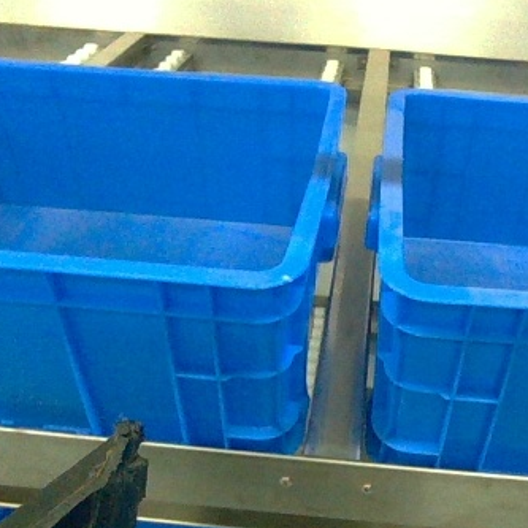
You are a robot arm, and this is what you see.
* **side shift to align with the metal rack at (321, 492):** 26 millimeters to the left
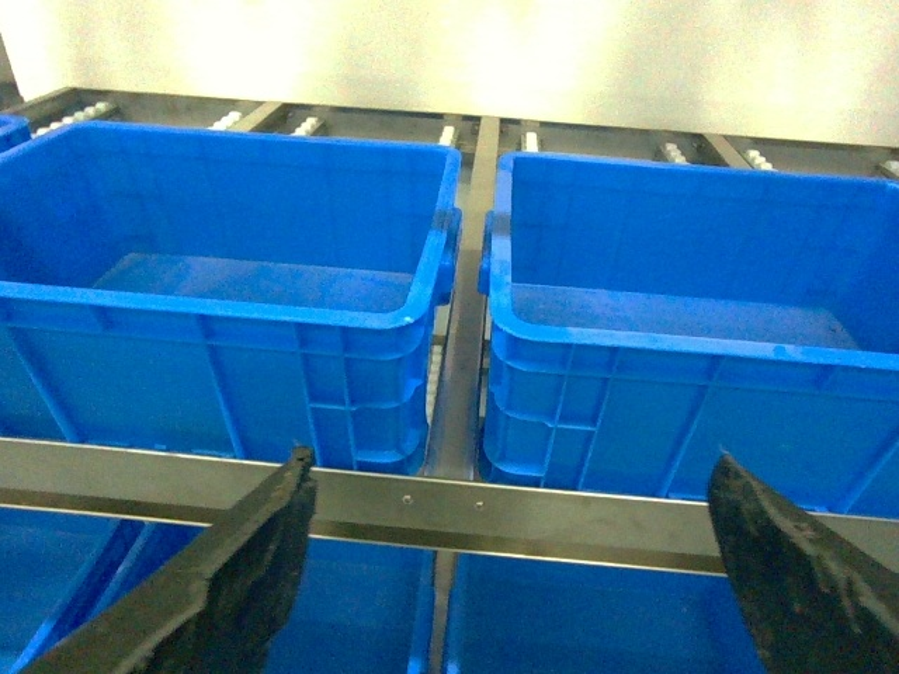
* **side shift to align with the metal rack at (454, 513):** 14 millimeters to the left
